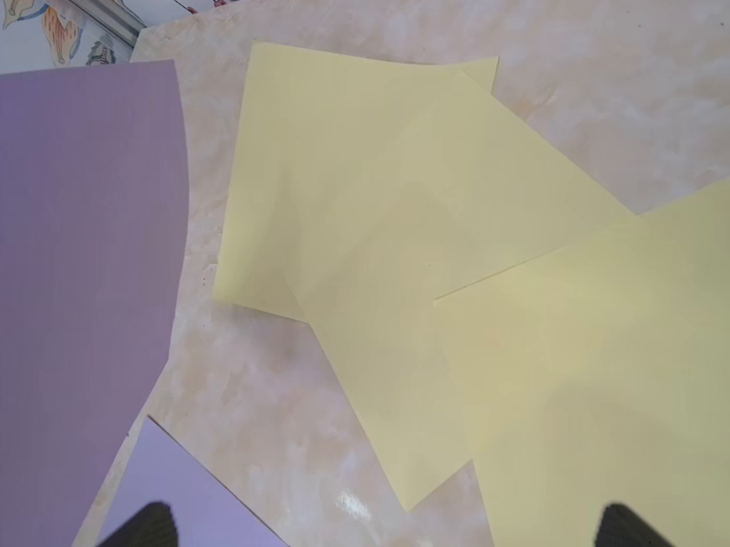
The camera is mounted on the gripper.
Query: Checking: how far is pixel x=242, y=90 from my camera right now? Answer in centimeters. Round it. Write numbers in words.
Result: Forty-seven centimetres.
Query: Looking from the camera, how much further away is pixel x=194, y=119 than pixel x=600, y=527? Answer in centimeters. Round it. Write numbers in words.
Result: Forty-one centimetres.
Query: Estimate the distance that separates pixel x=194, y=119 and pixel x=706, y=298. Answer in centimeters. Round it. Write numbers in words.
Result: Fifty centimetres.
